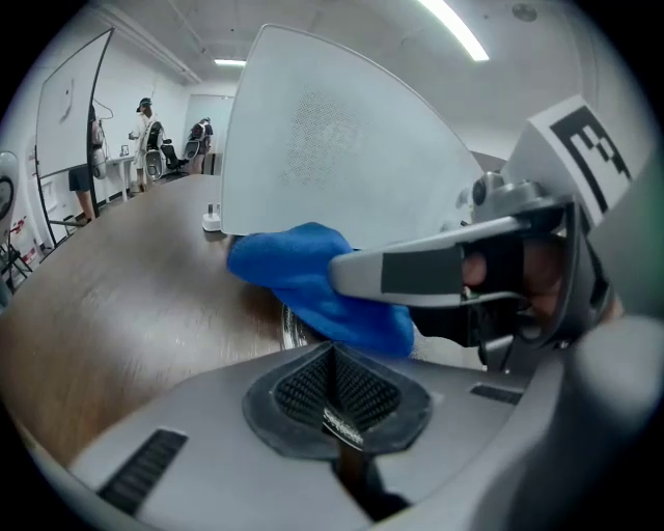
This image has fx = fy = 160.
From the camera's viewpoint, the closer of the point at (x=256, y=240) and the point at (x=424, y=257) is the point at (x=424, y=257).
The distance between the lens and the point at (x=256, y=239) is 10.5 centimetres.
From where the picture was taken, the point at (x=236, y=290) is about 14.0 centimetres away.
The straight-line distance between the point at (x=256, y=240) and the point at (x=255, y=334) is 7.5 centimetres.
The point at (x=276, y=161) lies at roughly 14.1 centimetres from the camera.
